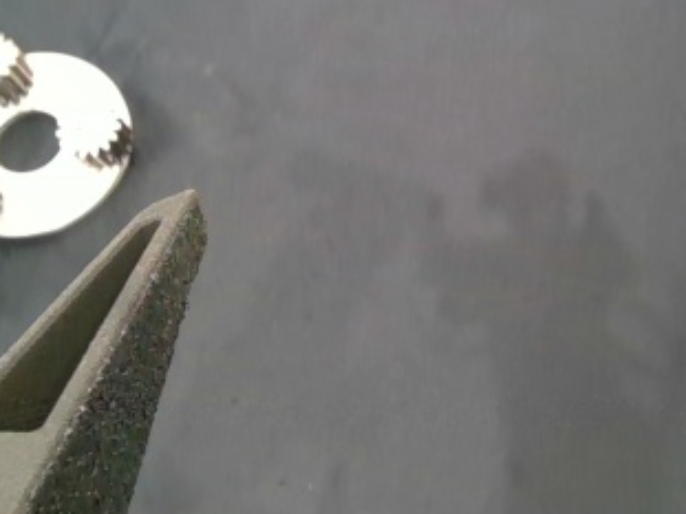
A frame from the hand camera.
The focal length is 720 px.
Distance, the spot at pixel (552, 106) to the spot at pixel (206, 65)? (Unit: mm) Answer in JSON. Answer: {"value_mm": 253}
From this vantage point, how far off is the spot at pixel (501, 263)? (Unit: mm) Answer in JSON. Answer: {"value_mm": 468}
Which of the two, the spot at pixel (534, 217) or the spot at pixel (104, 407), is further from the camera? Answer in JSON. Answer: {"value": "spot at pixel (534, 217)"}
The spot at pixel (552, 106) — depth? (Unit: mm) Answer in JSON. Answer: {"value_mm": 501}
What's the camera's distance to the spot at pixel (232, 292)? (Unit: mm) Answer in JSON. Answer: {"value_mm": 478}
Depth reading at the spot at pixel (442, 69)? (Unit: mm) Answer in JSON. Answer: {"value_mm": 517}
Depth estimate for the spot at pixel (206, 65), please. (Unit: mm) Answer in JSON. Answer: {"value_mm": 533}
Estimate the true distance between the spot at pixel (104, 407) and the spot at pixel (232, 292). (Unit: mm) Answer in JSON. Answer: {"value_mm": 390}
